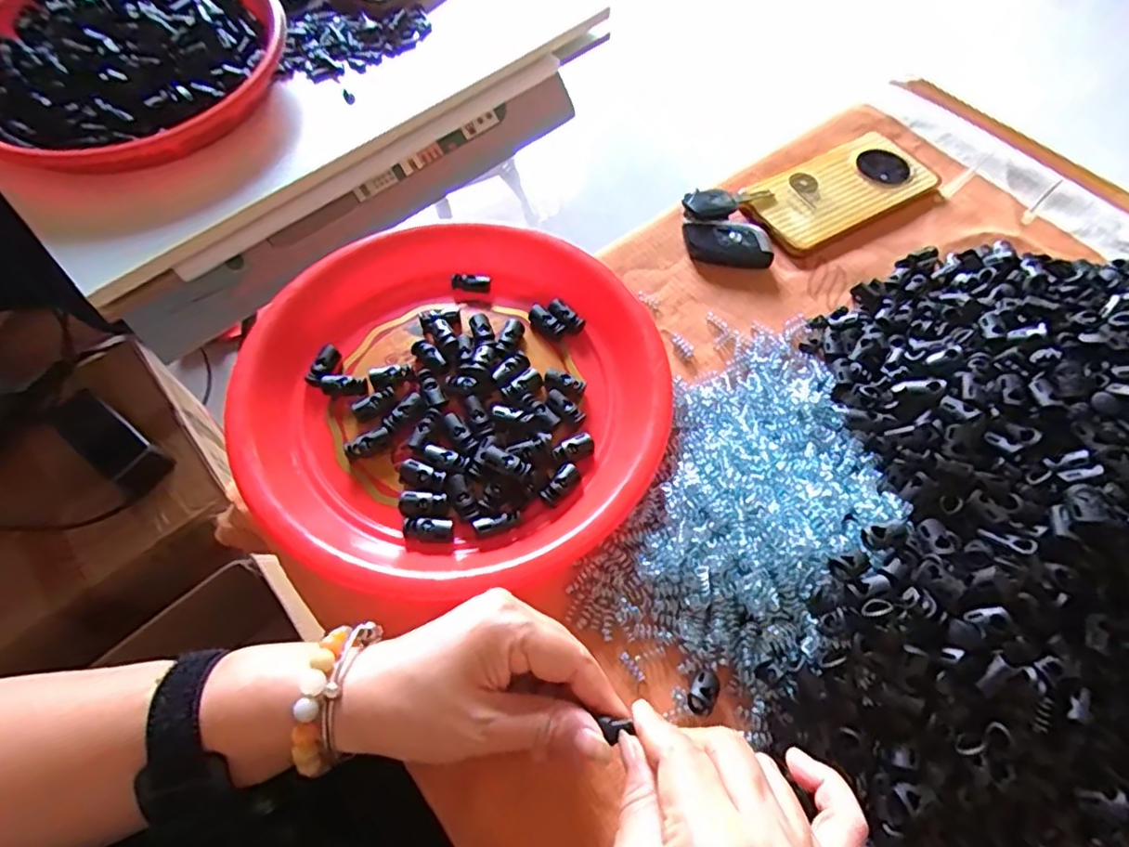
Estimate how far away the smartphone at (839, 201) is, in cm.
48.9
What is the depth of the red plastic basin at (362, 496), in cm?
37.3
